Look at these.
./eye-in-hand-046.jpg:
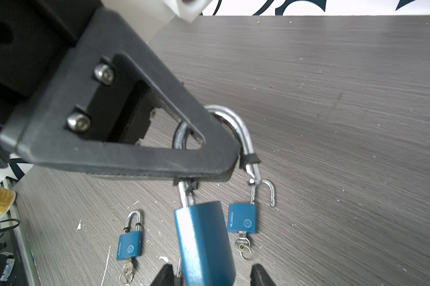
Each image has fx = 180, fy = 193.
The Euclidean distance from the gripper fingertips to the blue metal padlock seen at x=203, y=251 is 29 mm.
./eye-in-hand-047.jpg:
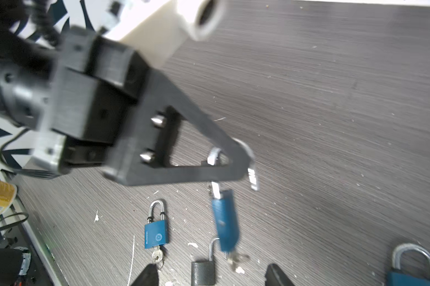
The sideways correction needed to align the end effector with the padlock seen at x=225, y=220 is 10 mm to the right.
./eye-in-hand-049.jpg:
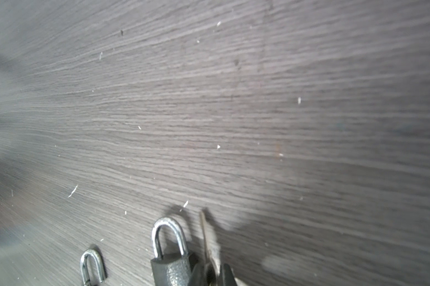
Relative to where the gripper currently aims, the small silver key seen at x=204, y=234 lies 4 mm to the left and 5 mm up.
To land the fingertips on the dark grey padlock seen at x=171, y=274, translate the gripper 23 mm to the left, 13 mm down and 8 mm forward.
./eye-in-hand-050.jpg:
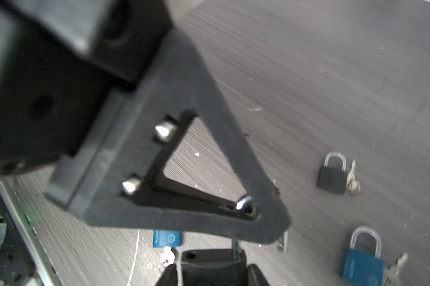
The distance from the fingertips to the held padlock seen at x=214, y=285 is 10 mm.
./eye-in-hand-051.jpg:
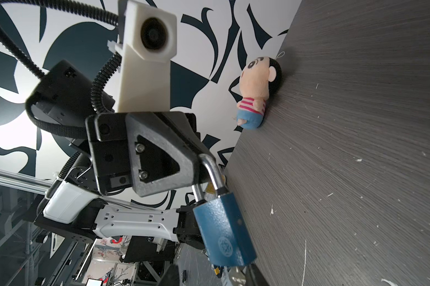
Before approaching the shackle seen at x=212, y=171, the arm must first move 1 mm to the right and 38 mm up.
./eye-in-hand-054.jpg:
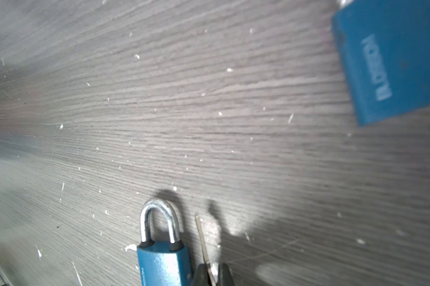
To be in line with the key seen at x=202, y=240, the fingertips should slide 4 mm to the left.
